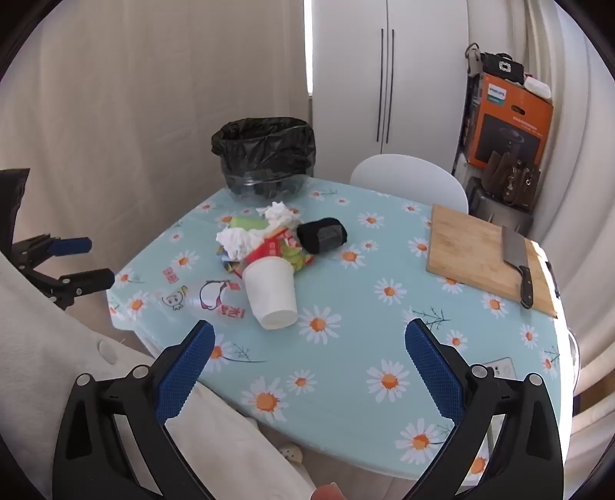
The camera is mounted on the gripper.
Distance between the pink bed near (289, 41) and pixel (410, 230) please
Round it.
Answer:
Not in this picture
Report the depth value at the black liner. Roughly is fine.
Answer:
462 mm
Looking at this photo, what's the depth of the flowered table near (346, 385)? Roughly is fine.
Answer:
268 mm
